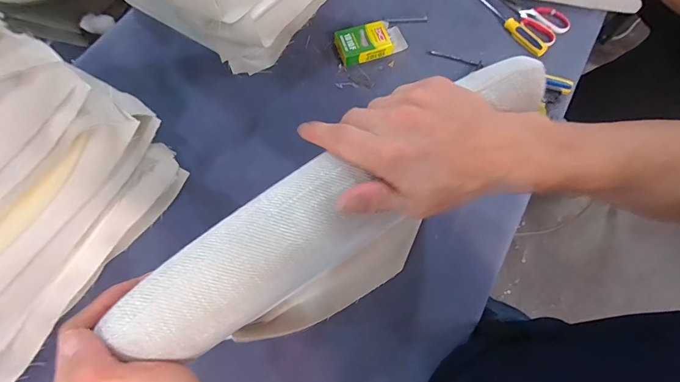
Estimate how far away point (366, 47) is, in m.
0.771
